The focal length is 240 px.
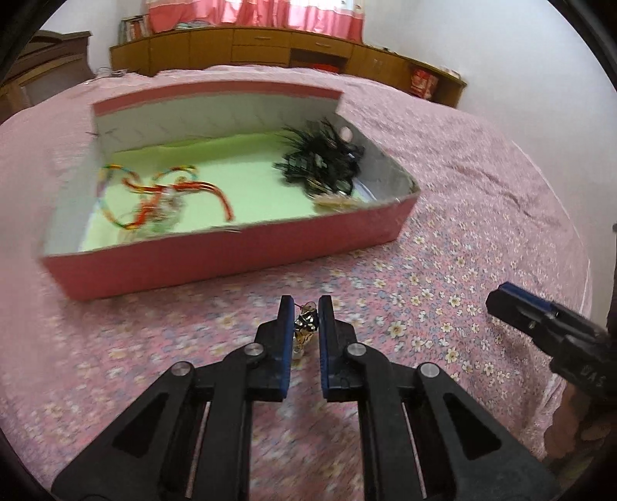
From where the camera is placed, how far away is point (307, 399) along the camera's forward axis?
0.349 feet

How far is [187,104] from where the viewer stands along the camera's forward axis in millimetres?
178

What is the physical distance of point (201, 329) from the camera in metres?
0.122

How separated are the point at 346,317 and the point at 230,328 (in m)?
0.071

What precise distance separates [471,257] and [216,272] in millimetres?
228

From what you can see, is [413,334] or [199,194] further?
[199,194]

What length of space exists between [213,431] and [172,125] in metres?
0.247

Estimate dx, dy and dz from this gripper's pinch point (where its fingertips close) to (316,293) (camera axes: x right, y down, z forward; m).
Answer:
(0.008, -0.005, 0.020)

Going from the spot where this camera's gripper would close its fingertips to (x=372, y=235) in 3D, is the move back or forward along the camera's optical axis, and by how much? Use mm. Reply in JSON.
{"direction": "forward", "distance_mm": 41}

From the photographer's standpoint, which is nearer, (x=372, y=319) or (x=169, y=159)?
(x=372, y=319)

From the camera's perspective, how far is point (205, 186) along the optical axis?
0.621 feet

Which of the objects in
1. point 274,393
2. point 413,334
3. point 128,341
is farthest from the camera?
point 413,334

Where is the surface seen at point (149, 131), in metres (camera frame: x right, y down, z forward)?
(-0.156, -0.116, 0.180)

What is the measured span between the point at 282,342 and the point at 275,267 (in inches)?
2.96

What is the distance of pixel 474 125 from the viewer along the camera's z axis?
0.461 metres

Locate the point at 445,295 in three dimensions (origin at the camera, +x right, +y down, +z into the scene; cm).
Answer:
(11.5, 4.0, 16.7)

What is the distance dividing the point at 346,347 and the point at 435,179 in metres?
0.281

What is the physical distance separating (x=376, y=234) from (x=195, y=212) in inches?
5.55

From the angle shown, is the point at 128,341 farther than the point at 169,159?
No

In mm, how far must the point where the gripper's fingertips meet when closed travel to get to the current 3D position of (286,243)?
38

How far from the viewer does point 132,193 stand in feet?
0.572

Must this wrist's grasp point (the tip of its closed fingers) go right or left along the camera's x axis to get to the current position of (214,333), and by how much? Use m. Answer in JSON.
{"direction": "left", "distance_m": 0.051}

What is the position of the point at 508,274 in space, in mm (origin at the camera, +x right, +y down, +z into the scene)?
(226, 31, 189)

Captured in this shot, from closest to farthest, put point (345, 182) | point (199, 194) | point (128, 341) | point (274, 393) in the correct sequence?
point (274, 393), point (128, 341), point (199, 194), point (345, 182)

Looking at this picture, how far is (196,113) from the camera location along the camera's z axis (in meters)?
0.190

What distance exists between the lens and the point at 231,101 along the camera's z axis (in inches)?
7.65

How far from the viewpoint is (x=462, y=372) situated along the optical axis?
0.123m
